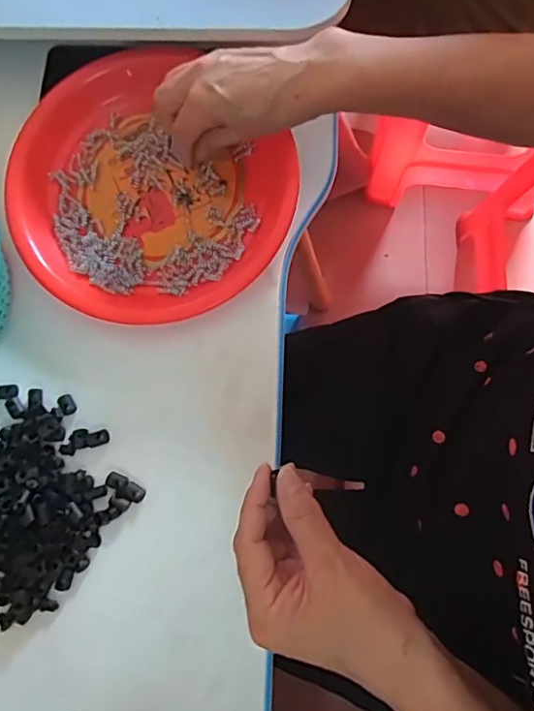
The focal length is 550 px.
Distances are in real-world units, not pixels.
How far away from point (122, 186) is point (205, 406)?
0.651 ft

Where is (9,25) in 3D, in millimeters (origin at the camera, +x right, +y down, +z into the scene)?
(-206, -267, 434)

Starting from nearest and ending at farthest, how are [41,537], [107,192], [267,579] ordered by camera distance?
[267,579], [41,537], [107,192]

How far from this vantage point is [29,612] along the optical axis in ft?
1.390

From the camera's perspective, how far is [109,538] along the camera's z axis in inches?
16.72

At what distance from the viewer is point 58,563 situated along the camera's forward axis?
41.8 centimetres

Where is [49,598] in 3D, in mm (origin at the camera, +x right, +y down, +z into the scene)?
(-149, 165, 422)

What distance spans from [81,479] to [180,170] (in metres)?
0.255

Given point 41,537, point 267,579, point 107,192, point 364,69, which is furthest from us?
point 107,192

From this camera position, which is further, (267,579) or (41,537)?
(41,537)

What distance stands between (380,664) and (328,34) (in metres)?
0.382

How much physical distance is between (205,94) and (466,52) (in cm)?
17.8

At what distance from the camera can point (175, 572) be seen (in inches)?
16.47

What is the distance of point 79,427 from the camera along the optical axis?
17.38 inches

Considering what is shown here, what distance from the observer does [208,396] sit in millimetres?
435

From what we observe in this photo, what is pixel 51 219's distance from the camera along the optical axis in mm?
464

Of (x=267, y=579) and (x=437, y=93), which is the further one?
(x=437, y=93)

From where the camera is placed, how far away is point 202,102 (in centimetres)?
36.3

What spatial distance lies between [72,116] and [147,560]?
36.3 centimetres

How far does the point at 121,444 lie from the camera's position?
43.7cm

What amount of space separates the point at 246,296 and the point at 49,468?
0.630 ft

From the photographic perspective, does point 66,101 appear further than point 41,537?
Yes

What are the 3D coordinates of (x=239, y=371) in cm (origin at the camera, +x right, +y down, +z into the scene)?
(-2.0, 1.0, 43.4)
